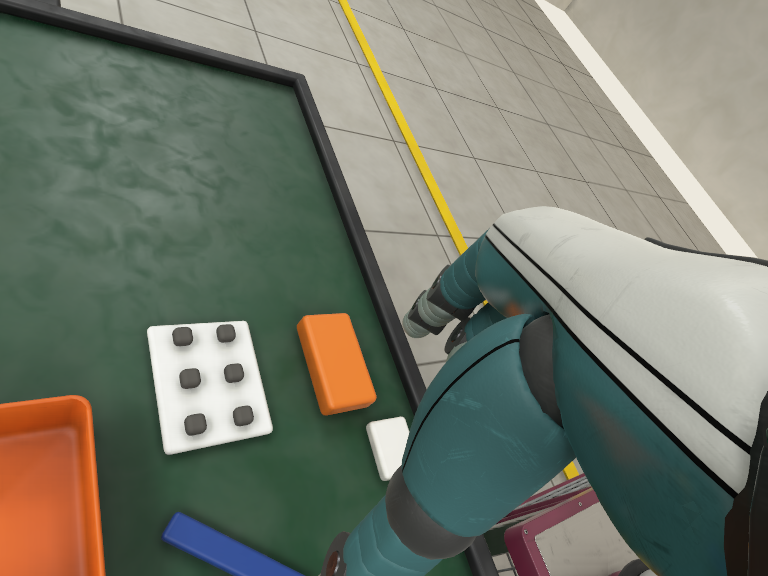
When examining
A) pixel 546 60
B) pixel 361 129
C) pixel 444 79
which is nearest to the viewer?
pixel 361 129

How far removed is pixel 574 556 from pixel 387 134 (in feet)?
7.33

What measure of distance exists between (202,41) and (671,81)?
17.867 ft

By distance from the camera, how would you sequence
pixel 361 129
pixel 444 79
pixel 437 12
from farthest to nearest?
pixel 437 12 > pixel 444 79 > pixel 361 129

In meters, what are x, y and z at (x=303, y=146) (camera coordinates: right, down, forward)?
(-0.100, -0.175, 0.599)

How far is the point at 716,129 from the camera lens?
5.15 metres

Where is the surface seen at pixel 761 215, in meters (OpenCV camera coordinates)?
(3.789, -0.728, 4.851)

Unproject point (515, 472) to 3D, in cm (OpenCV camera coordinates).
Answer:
(2.4, 3.4, 8.9)

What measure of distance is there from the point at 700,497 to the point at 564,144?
4.10 m

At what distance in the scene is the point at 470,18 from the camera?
4234 mm

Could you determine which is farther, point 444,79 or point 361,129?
point 444,79

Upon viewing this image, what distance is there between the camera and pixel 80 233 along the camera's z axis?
0.39 metres

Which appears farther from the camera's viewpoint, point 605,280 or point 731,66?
point 731,66

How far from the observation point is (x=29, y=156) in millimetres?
403

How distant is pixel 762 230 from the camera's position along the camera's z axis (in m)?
4.85

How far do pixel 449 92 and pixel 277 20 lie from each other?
117.6 cm

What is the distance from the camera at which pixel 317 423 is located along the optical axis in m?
0.41

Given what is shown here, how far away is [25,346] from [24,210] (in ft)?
0.39

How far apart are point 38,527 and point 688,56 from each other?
22.207 feet

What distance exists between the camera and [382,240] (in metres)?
2.00

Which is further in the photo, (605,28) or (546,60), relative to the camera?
(605,28)

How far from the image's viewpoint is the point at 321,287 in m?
0.49

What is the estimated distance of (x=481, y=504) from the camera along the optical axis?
9.4 cm
